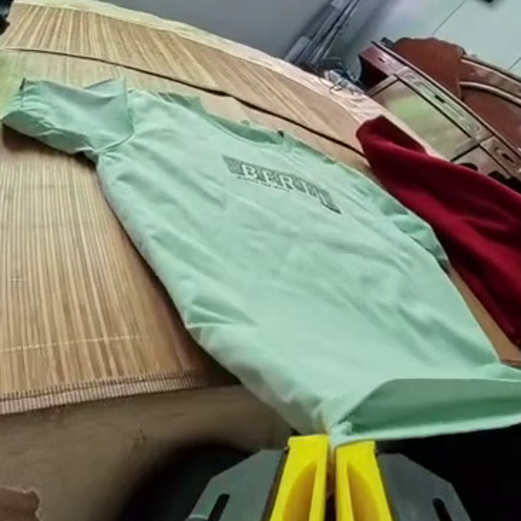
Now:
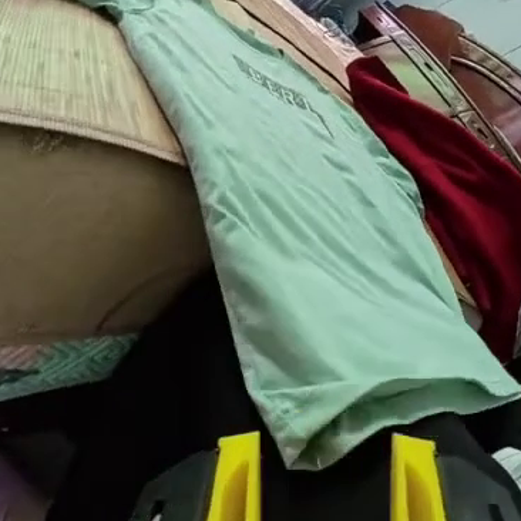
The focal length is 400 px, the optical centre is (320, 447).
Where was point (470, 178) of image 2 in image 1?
[502, 228]
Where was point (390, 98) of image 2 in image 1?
[407, 160]
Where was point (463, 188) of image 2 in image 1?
[496, 240]
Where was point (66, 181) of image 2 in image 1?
[89, 434]
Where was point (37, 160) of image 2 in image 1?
[56, 428]
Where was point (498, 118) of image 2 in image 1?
[519, 133]
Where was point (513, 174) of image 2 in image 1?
out of view
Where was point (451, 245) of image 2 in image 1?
[496, 304]
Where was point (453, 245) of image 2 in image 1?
[497, 304]
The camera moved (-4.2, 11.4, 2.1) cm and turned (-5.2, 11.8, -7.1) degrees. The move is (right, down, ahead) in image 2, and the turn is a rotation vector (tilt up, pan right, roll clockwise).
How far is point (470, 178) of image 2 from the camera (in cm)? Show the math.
Same point in image 1: (502, 228)
Lens distortion: too large to triangulate
Depth by eye ≈ 81.1 cm
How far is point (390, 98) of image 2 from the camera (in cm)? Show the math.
Same point in image 1: (407, 160)
Lens distortion: too large to triangulate
Depth by eye ≈ 78.2 cm
